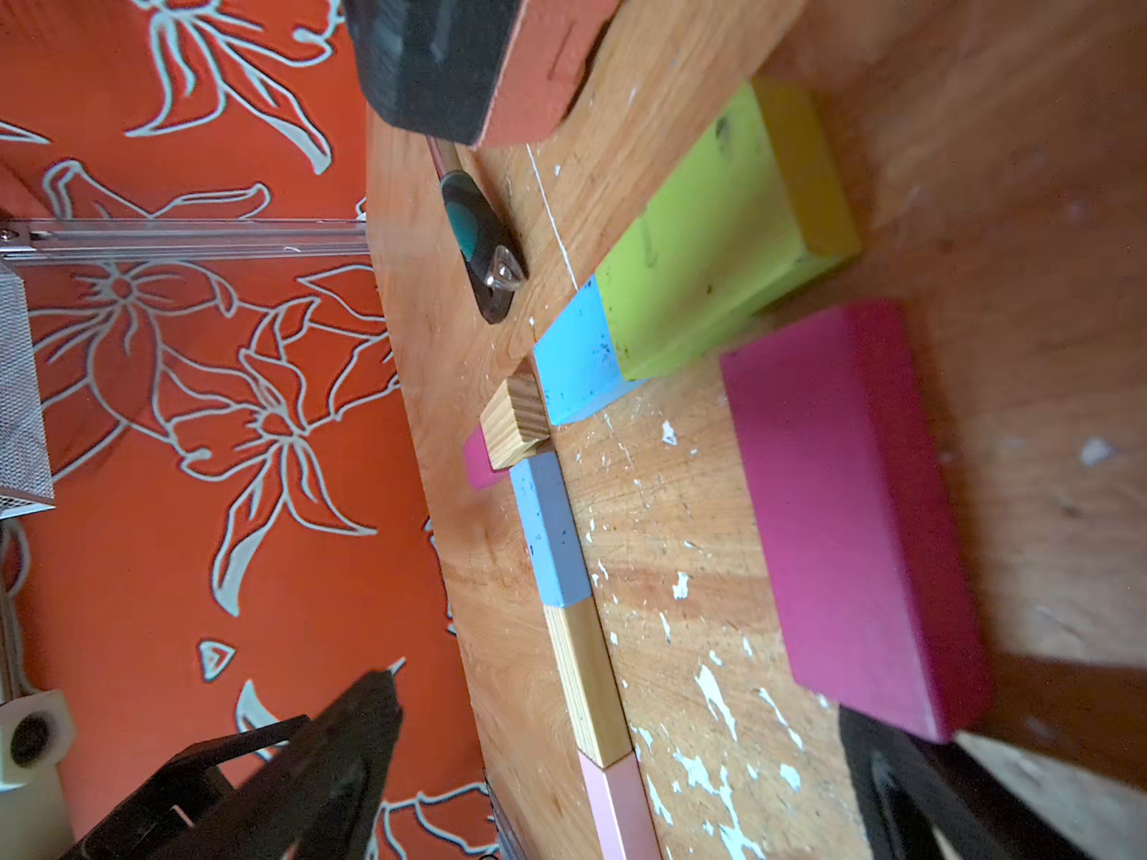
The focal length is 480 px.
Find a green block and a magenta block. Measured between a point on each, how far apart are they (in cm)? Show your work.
Green block: pixel (744, 225), depth ≈ 8.3 cm
Magenta block: pixel (839, 461), depth ≈ 7.3 cm
Gap across the image ≈ 3.9 cm
Depth gap = 8.3 - 7.3 = 1.0 cm
Total distance = sqrt(gap across the image^2 + depth gap^2) = sqrt(3.9^2 + 1.0^2) = 4.0 cm
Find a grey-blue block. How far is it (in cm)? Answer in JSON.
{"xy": [538, 481], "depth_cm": 20.9}
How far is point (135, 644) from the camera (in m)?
0.54
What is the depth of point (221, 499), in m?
0.60
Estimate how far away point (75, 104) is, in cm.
44.3
